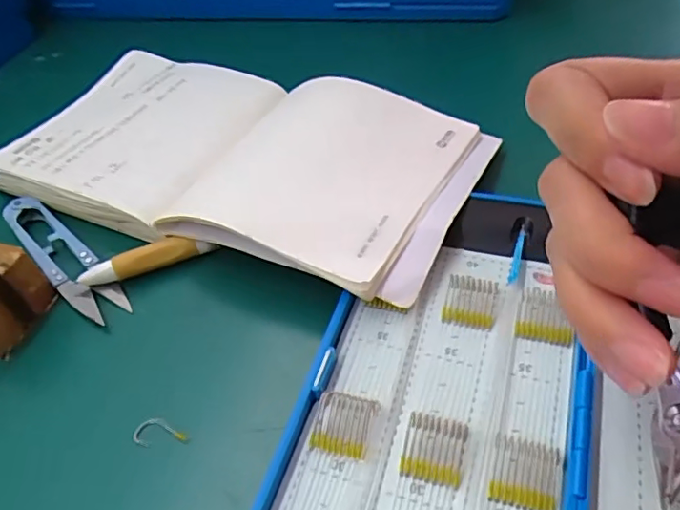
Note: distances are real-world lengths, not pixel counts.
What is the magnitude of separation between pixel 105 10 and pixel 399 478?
464 mm

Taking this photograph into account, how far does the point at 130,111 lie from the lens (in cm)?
32.2

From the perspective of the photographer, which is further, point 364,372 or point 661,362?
point 364,372

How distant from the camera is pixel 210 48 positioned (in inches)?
18.60

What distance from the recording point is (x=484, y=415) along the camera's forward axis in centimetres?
18.6

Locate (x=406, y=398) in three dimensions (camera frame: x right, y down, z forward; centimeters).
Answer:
(2.3, 4.9, 19.3)

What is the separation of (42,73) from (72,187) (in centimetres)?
22.1

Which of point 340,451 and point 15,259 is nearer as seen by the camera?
point 340,451

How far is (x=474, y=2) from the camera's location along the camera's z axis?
1.286ft

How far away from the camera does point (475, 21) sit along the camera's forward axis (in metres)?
0.399

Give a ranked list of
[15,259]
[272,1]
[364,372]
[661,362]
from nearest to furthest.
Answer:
[661,362] → [364,372] → [15,259] → [272,1]

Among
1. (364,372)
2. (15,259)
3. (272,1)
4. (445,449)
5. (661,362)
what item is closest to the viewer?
(661,362)

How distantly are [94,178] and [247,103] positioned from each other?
0.313 feet

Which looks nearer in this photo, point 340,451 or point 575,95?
point 575,95

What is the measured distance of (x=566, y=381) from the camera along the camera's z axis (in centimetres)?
19.2

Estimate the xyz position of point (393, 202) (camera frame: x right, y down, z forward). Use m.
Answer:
(0.023, -0.022, 0.241)

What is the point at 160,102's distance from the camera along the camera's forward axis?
1.065ft

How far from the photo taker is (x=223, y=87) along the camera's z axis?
13.17 inches

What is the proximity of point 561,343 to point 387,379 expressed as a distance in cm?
6.3

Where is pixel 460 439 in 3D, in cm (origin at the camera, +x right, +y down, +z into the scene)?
(3.9, 6.0, 18.2)

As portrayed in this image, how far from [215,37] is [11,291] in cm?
31.0

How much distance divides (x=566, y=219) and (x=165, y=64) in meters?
0.294

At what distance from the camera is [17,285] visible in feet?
0.769
